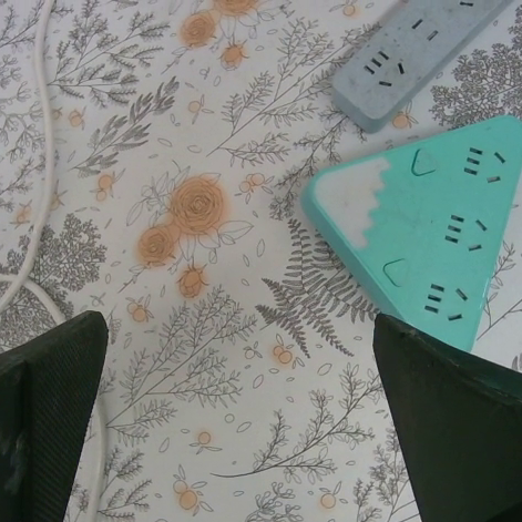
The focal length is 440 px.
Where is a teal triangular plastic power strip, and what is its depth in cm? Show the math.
Location: (413, 215)
Edge pixels: (309, 184), (501, 237)
Apparent span = √((501 − 309)² + (237 − 184)²) = 199 px
Real span ≈ 11.5 cm
Depth = focal length × real span / apparent span = 440 × 11.5 / 199 = 25.4 cm
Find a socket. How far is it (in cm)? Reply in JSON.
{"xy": [427, 32], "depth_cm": 27.4}
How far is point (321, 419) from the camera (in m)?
0.284
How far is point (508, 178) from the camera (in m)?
0.251
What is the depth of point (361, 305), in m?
0.288
